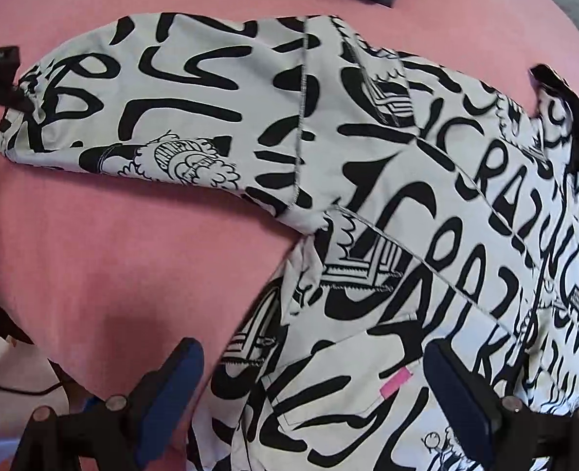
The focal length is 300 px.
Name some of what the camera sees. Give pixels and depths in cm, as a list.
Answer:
- pink bed cover [108, 273]: 22.6 cm
- small pink tag [395, 384]: 25.8 cm
- black-and-white lettered jacket [409, 225]: 26.3 cm

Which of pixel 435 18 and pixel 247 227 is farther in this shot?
pixel 435 18

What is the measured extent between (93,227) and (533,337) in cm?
54.0

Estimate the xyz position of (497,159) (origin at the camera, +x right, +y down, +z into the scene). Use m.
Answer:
(0.246, -0.097, 0.289)

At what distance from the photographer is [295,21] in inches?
10.19

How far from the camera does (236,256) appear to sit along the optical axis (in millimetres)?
247

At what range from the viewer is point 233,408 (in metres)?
0.204

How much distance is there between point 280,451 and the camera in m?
0.229

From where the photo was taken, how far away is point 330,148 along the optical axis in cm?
25.5

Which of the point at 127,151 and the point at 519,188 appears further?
the point at 519,188

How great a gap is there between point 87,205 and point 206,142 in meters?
0.126

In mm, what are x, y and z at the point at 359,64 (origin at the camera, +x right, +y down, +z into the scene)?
(66, -174, 261)

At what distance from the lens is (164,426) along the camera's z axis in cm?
7.9

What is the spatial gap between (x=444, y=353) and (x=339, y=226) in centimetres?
16.9

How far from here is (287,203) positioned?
21.5 cm

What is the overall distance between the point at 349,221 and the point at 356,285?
0.183 feet

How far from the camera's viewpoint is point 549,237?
326mm
